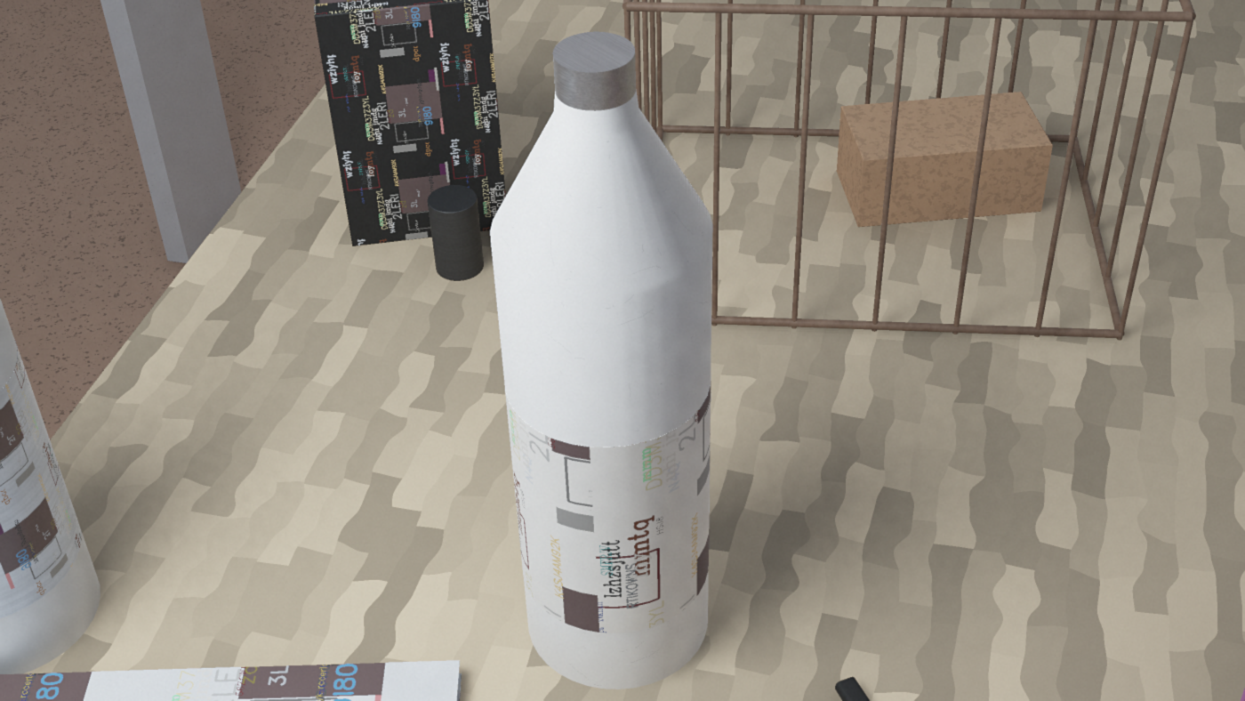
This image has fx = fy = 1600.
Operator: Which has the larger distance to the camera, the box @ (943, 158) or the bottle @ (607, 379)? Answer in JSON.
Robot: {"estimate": "box"}
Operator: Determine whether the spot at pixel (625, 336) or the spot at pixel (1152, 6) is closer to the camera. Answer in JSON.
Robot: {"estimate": "spot at pixel (625, 336)"}
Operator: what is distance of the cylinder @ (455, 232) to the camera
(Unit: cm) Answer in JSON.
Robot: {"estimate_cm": 97.0}
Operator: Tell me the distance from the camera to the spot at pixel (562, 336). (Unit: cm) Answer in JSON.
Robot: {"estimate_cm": 61.5}
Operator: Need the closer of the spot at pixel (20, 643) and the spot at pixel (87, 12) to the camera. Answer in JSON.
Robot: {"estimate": "spot at pixel (20, 643)"}
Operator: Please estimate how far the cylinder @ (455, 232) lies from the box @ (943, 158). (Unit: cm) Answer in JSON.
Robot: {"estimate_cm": 30.7}
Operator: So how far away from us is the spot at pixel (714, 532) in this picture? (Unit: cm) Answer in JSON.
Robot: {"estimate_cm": 82.3}
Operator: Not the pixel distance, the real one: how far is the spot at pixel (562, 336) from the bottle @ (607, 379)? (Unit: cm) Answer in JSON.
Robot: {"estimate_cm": 2.6}
